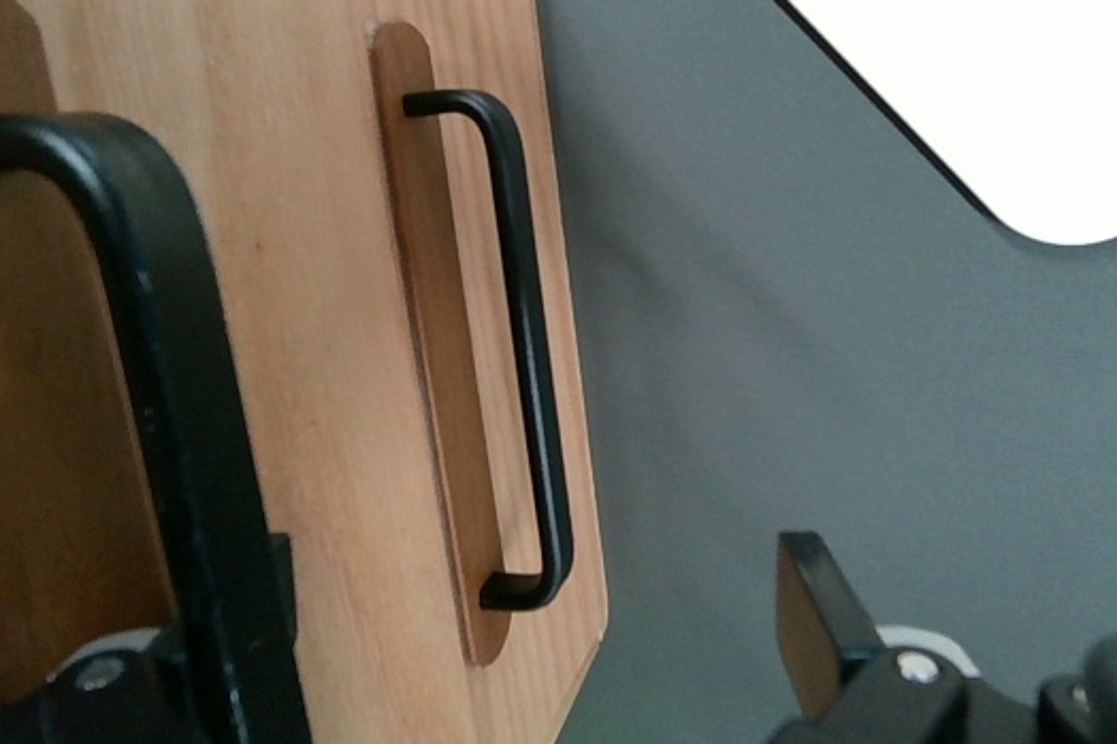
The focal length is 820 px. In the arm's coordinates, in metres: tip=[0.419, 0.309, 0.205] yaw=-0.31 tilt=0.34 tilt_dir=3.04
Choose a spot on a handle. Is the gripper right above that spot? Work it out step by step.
Handle: at (514, 593)
Spot straight below the gripper: (724, 288)
Error right in the image ≈ -0.046 m
Error up in the image ≈ -0.076 m
Image right, in the arm's axes = (cos(yaw), sin(yaw)) = (cos(-0.31), sin(-0.31)) = (0.952, -0.305)
Image up, in the arm's axes = (-sin(yaw), cos(yaw)) = (0.305, 0.952)
Move = error right * image right + error up * image up = -0.046 * (0.952, -0.305) + (-0.076) * (0.305, 0.952) = (-0.067, -0.058) m
Goal = tip + move = (0.419, 0.309) + (-0.067, -0.058) = (0.352, 0.251) m
Distance to move = sqrt((-0.067)^2 + (-0.058)^2) = 0.089 m
Lined up (within 0.02 m)? 0.089 >= 0.02, so no
